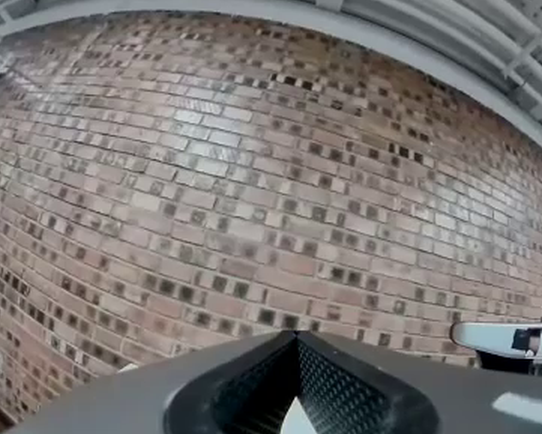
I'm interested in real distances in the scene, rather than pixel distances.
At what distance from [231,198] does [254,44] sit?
2.565ft

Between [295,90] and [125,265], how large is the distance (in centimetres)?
91.2

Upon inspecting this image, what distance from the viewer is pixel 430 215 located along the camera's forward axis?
760 mm

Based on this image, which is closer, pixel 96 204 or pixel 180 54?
pixel 96 204

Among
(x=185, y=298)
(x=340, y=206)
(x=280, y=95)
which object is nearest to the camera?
(x=185, y=298)

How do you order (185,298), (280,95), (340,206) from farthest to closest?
(280,95) > (340,206) > (185,298)

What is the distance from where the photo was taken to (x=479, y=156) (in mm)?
848

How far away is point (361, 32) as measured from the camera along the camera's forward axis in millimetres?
1004

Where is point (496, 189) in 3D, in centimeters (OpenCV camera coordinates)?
(109.7, -14.5, 80.9)

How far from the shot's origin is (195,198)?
74.3cm

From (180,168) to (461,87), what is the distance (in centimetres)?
154.1

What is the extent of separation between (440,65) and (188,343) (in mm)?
1842

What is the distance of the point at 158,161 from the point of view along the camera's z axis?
2.527ft

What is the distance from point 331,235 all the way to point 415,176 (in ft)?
1.45

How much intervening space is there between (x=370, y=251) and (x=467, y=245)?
469 millimetres

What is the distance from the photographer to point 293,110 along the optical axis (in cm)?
84.3

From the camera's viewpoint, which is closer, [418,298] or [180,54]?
[418,298]

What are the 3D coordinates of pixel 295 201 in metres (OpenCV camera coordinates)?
(0.080, -0.051, 0.753)

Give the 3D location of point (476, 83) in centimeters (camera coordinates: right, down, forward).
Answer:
(127.8, -87.0, 98.7)

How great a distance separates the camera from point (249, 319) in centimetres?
65.9

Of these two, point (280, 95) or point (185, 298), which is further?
point (280, 95)

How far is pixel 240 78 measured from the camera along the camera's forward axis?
2.865 feet

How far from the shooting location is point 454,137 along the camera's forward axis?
0.86m
